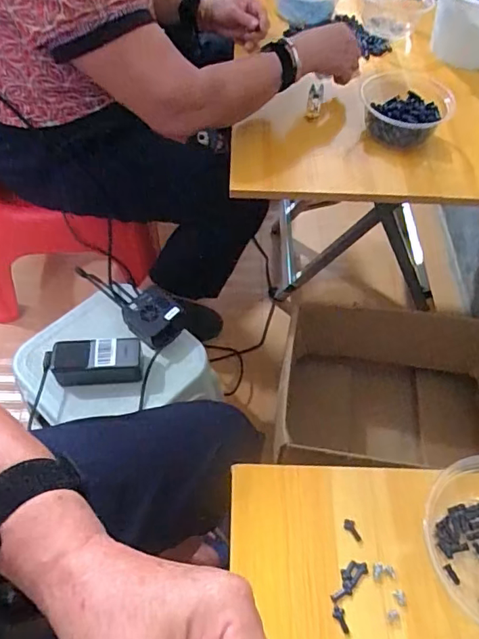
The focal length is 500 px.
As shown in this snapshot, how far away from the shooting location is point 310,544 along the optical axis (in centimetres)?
44.3

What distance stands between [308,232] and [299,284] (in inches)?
9.14

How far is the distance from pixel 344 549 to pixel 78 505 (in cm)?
27.0

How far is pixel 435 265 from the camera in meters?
1.213

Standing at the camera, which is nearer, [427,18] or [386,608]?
[386,608]

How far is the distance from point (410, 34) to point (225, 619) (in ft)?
3.500

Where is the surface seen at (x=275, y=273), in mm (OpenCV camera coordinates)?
(92, -116, 1271)

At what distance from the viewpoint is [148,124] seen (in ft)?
2.642

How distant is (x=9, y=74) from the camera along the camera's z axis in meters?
0.757

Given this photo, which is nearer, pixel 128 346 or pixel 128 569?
pixel 128 569

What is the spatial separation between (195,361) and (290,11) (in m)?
0.714

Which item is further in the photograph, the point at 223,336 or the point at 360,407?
the point at 223,336

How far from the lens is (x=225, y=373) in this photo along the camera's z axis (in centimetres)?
112.4

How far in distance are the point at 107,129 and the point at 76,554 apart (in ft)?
2.422

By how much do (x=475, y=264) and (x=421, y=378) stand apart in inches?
16.52

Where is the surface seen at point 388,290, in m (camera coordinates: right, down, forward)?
(0.380, -0.074, 1.284)

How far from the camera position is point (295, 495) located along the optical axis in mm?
465

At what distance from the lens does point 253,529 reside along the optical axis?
1.456ft

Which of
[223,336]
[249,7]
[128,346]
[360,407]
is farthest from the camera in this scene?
[223,336]

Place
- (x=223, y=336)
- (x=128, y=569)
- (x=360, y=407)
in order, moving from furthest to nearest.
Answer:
(x=223, y=336) → (x=360, y=407) → (x=128, y=569)

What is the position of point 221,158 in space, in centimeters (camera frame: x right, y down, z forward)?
(-3.0, -27.3, 85.3)

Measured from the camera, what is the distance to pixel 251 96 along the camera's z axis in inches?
29.55

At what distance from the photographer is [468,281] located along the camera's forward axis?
1.304 metres
